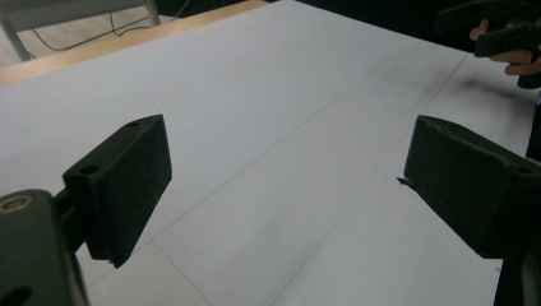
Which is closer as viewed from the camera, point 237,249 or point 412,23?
point 237,249

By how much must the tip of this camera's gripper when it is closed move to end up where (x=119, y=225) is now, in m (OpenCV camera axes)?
(-0.042, 0.023, -0.039)

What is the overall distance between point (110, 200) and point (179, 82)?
0.318 meters

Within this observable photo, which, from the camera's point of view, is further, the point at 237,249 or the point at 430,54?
the point at 430,54

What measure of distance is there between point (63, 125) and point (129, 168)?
272mm

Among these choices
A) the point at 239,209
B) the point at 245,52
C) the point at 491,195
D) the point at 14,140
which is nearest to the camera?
the point at 491,195

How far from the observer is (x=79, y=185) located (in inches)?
2.42

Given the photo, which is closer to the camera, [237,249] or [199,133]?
[237,249]

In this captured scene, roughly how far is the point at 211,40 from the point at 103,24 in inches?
86.41

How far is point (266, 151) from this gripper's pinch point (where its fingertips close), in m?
0.167

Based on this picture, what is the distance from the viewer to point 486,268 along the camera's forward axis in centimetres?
20.0

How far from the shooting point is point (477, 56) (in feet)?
0.943

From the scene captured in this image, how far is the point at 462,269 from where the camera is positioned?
19.8 centimetres

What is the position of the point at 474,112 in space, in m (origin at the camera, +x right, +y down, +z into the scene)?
(0.259, -0.051, 0.349)

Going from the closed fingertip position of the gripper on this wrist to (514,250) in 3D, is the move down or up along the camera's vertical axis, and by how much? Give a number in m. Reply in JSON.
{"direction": "down", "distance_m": 0.029}

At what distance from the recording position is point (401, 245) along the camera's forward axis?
0.209m

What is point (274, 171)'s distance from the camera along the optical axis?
256 millimetres

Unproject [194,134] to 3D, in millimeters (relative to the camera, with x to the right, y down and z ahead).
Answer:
(-78, -19, 285)

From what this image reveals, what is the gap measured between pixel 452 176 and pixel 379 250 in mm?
146

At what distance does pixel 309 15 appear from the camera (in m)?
0.582

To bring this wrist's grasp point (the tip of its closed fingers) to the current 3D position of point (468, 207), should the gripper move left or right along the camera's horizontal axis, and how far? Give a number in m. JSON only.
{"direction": "right", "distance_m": 0.048}

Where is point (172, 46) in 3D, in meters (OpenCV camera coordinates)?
(-0.151, -0.166, 0.429)

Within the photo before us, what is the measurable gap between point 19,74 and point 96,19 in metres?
2.279

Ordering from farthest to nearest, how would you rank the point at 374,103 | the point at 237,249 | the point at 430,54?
the point at 430,54
the point at 374,103
the point at 237,249

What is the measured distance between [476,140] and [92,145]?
293 mm

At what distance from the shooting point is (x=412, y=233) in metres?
0.217

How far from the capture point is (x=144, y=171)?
0.080m
